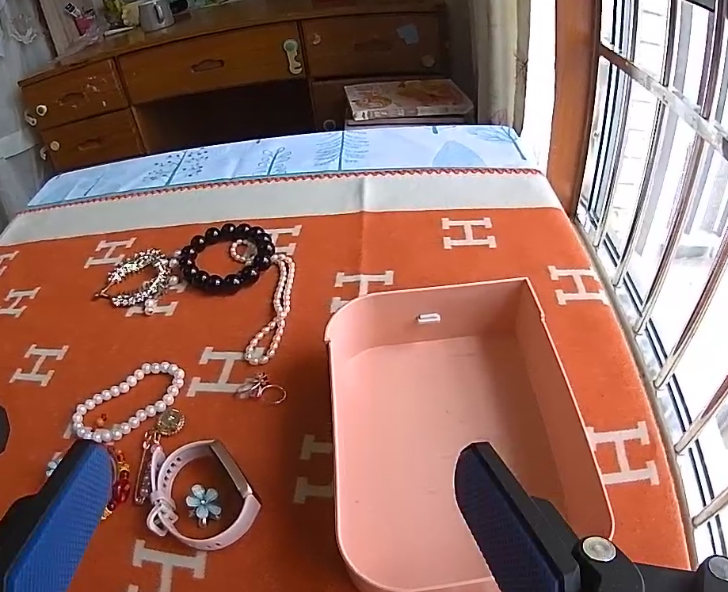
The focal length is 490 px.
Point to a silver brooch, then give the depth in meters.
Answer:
[136,280], 0.425 meters

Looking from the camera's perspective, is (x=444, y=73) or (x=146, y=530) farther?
(x=444, y=73)

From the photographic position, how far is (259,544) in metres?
0.244

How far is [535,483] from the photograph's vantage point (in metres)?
0.262

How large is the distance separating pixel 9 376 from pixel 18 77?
1.315 metres

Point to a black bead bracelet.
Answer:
[226, 257]

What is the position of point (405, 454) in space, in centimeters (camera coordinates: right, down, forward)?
(2.7, 9.6, 28.4)

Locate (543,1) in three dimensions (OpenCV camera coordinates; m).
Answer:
(0.321, -0.488, 0.662)

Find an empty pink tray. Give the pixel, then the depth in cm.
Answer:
(444, 426), 29.8 cm

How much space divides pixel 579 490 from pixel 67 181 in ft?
2.447

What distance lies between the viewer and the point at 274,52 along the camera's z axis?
3.663 feet

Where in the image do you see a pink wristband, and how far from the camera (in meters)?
(205, 494), 0.266 meters

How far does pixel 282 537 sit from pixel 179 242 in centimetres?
32.6

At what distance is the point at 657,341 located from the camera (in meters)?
0.787

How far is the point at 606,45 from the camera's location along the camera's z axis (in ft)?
2.681

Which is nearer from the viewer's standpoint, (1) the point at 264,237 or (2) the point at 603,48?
(1) the point at 264,237

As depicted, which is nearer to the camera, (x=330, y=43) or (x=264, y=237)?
(x=264, y=237)

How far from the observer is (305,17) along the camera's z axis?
3.493 ft

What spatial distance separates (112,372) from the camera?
0.343 metres

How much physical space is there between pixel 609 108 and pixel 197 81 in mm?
1027

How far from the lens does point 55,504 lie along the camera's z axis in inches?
2.87

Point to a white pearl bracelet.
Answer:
(126,400)
